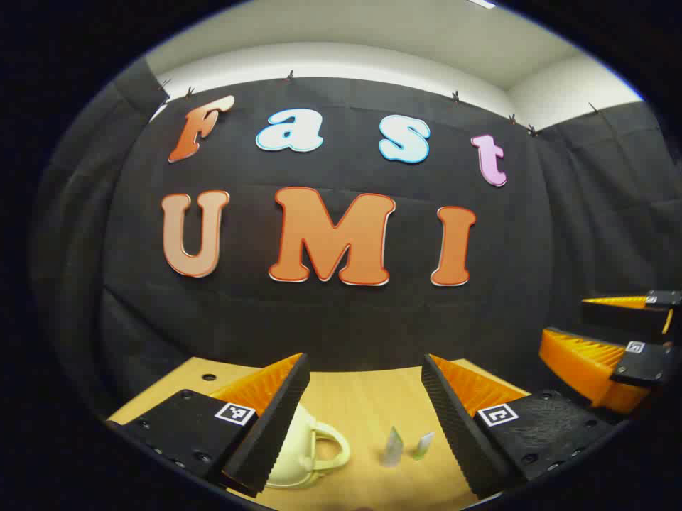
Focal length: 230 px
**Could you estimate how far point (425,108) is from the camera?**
About 57.8 cm.

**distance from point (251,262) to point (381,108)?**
About 66.5 cm.

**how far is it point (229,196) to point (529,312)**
About 111.1 cm.

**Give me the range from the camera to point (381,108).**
About 57.7 cm.

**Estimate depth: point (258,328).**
About 57.9 cm.

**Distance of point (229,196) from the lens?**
About 55.8 cm.

